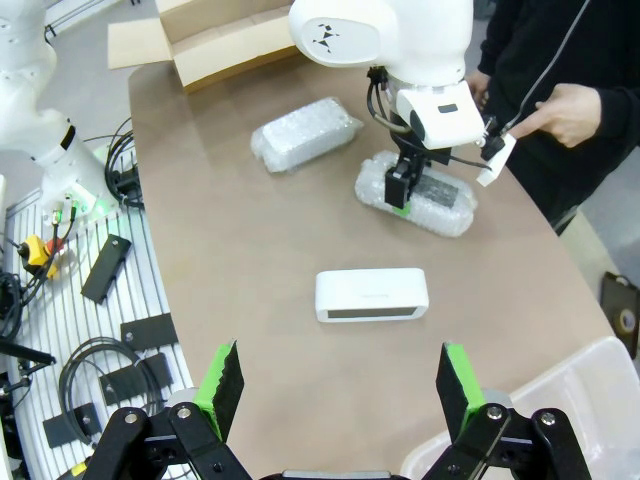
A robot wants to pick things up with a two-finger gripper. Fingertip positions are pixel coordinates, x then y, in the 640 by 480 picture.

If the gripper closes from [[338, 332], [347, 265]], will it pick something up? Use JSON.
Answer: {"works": true}

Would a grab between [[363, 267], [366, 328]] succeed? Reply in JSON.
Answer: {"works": true}

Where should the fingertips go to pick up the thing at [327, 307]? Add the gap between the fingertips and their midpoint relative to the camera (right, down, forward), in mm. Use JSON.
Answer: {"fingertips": [[366, 328], [375, 266]], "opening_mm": 82, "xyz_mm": [64, 60, 444]}

